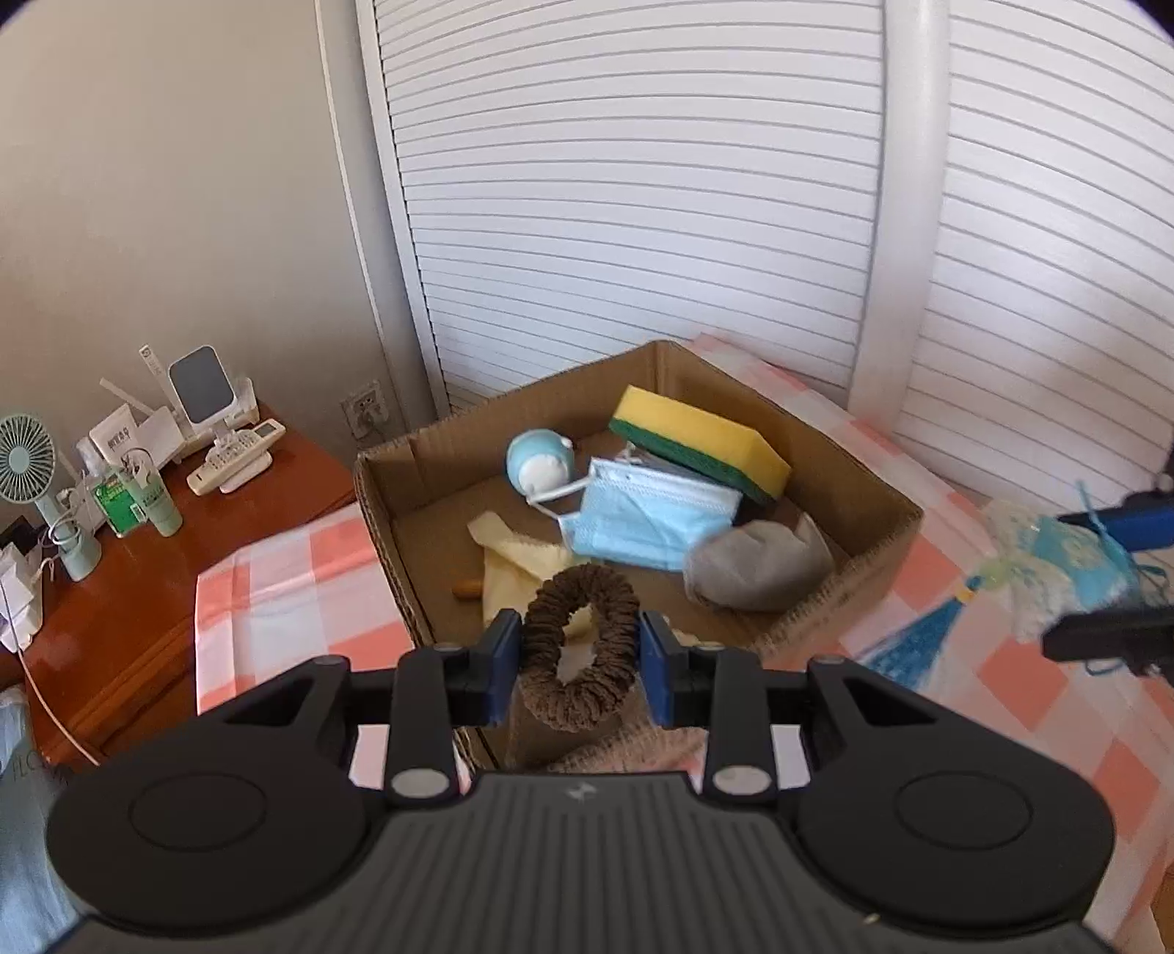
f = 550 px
(1) is the cardboard box @ (422, 485) left or right of the mask @ (637, 514) in this picture? Answer in JSON.
Solution: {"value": "left"}
(2) Compared with the mask @ (637, 514), is the patterned cloth @ (291, 597) on the right or the left in the picture? Answer in JSON.
Solution: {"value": "left"}
(3) Which side of the image would the patterned cloth @ (291, 597) move toward on its way to the light blue round toy @ (540, 459), the left or the right? Answer in JSON.
Solution: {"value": "right"}
(4) Looking at this image, is the light blue round toy @ (540, 459) too wide for a gripper whose fingers open to 0.018 m? Answer in JSON.
Solution: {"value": true}
